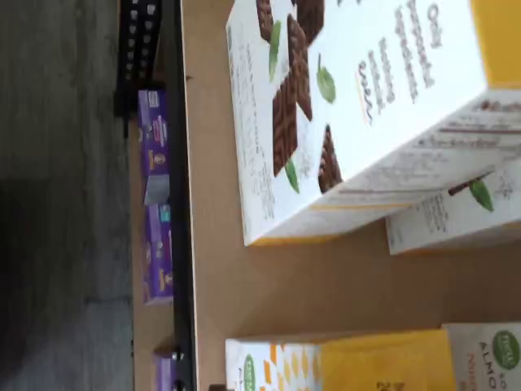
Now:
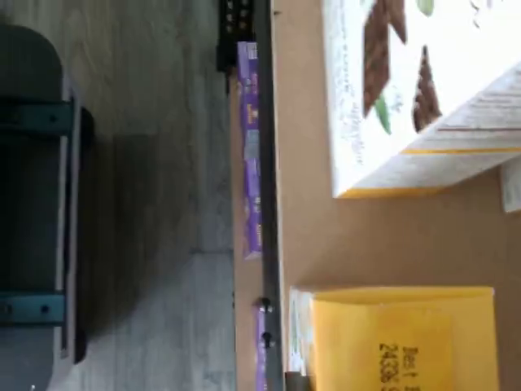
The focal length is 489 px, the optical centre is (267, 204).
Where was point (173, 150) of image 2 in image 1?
[67, 194]
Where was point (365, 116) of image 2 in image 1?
[275, 176]
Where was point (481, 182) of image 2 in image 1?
[370, 228]
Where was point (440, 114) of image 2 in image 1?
[341, 180]
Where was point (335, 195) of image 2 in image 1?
[247, 242]
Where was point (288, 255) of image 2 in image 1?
[205, 301]
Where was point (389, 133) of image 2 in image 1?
[298, 192]
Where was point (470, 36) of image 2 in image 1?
[363, 124]
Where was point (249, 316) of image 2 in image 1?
[150, 364]
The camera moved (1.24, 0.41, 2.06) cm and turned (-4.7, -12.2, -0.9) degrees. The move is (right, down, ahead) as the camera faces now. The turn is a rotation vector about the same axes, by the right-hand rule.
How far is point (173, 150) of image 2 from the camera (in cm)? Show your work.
In image 1: (67, 194)
Lens distortion: small
Corrected for the turn = (67, 194) rotated by (4.7, 12.2, 0.9) degrees = (180, 153)
Parallax in x = 180 - 173 = 7 px, too small to triangulate
Depth by eye ≈ 100.1 cm
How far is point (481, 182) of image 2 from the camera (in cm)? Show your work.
In image 1: (370, 228)
Lens distortion: small
Corrected for the turn = (370, 228) rotated by (4.7, 12.2, 0.9) degrees = (485, 191)
Parallax in y = 191 - 182 = 9 px, too small to triangulate
Depth by eye ≈ 27.1 cm
